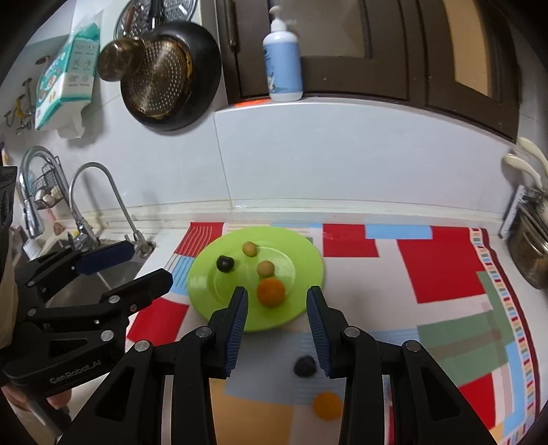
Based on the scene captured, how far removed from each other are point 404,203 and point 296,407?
400mm

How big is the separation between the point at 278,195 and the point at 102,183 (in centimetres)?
51.3

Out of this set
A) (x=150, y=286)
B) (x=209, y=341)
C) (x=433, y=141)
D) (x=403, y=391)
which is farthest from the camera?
(x=433, y=141)

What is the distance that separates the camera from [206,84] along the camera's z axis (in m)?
0.259

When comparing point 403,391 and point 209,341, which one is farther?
point 209,341

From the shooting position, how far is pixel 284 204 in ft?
1.361

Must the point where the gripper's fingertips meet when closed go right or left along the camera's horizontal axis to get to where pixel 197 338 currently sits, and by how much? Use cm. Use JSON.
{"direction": "left", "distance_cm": 3.1}

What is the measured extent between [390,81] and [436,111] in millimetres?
119

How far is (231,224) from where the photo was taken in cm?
43.1

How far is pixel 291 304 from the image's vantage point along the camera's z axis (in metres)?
0.277

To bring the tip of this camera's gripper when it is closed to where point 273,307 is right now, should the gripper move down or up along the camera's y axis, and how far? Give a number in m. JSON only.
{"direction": "down", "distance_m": 0.063}

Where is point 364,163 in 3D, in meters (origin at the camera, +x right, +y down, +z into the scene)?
(0.155, -0.128, 0.336)

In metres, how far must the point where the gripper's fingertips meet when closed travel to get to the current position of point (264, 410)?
0.167

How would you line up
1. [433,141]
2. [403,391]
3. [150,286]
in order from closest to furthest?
[403,391]
[150,286]
[433,141]

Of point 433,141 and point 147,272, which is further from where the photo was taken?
point 147,272

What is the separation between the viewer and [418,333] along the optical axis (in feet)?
0.725

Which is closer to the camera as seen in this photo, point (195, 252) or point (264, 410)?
point (264, 410)

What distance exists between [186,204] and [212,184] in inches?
3.61

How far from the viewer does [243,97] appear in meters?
0.347

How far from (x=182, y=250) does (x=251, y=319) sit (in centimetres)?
21.5

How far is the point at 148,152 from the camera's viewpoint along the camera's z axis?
0.373m

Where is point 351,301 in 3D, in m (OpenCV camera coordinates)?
(0.108, 0.096, 0.284)

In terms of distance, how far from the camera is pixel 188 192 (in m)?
0.429

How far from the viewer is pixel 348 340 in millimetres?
66

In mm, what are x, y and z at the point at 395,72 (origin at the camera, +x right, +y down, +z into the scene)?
(223, -310, 261)

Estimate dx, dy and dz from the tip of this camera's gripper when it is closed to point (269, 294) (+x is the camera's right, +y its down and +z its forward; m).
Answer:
(-0.012, 0.041, 0.141)

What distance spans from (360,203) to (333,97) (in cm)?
21.1
